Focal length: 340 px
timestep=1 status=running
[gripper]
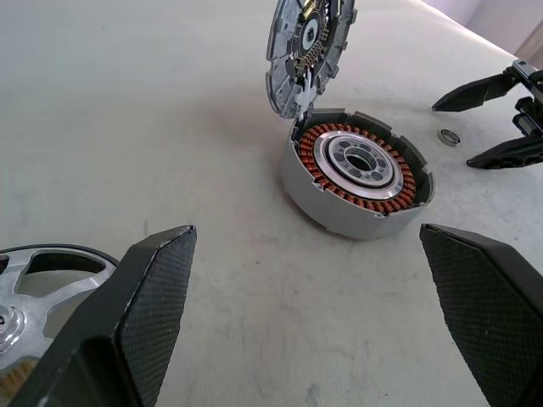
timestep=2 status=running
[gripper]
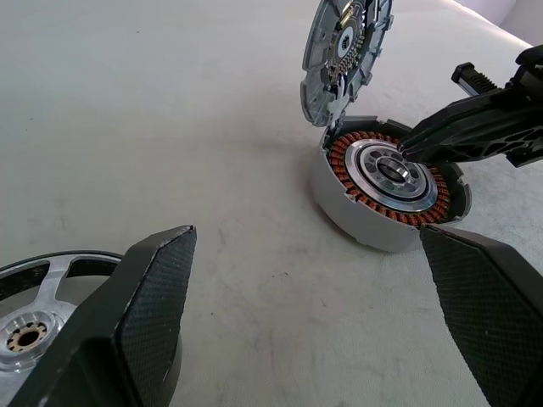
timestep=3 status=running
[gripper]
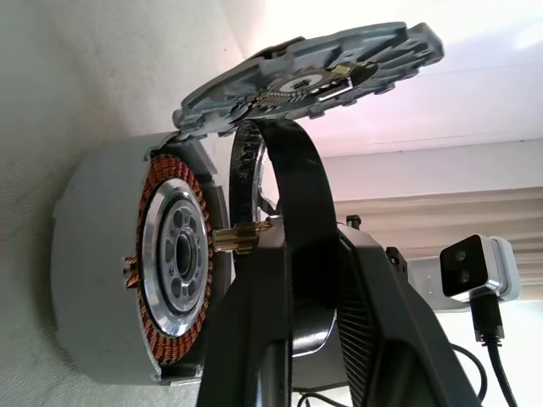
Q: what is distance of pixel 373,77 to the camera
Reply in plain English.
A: From where the picture was taken, pixel 373,77 is about 121 millimetres away.
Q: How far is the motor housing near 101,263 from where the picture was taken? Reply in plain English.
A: Looking through the camera, the motor housing near 101,263 is about 92 millimetres away.
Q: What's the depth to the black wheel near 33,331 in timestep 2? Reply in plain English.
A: The black wheel near 33,331 in timestep 2 is at a depth of 109 millimetres.
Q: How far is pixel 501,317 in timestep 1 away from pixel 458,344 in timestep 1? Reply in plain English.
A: Straight-line distance, pixel 501,317 in timestep 1 to pixel 458,344 in timestep 1: 19 millimetres.
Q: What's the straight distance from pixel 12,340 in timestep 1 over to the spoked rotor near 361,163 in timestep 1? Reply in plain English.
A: The direct distance between pixel 12,340 in timestep 1 and the spoked rotor near 361,163 in timestep 1 works out to 191 millimetres.
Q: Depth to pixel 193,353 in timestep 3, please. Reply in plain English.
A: The depth at pixel 193,353 in timestep 3 is 138 millimetres.
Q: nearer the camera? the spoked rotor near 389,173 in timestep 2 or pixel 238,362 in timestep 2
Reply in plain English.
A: In the comparison between the spoked rotor near 389,173 in timestep 2 and pixel 238,362 in timestep 2, the closer to the camera is pixel 238,362 in timestep 2.
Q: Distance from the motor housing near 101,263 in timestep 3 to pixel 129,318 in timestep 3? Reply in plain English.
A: The Euclidean distance from pixel 129,318 in timestep 3 to the motor housing near 101,263 in timestep 3 measures 17 millimetres.
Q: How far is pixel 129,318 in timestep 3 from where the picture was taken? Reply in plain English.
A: The distance between the lens and pixel 129,318 in timestep 3 is 94 millimetres.
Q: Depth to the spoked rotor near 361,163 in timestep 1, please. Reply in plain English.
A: In camera coordinates, the spoked rotor near 361,163 in timestep 1 has a depth of 215 millimetres.
